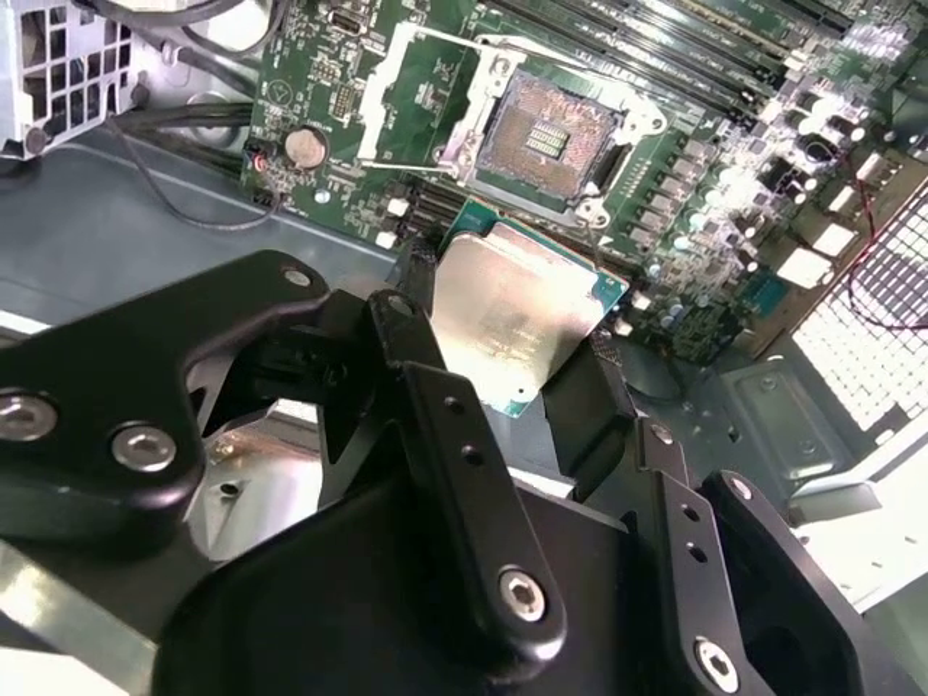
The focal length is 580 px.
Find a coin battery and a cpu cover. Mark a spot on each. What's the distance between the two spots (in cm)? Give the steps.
Coin battery: pixel (302, 144), depth ≈ 29.2 cm
Cpu cover: pixel (416, 84), depth ≈ 27.9 cm
Offset across the image ≈ 6.4 cm
Depth offset = 29.2 - 27.9 = 1.3 cm
Total distance = √(offset across the image² + depth offset²) = √(6.4² + 1.3²) = 6.5 cm
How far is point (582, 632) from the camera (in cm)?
7.1
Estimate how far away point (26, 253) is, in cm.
22.3
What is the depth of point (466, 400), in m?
0.090
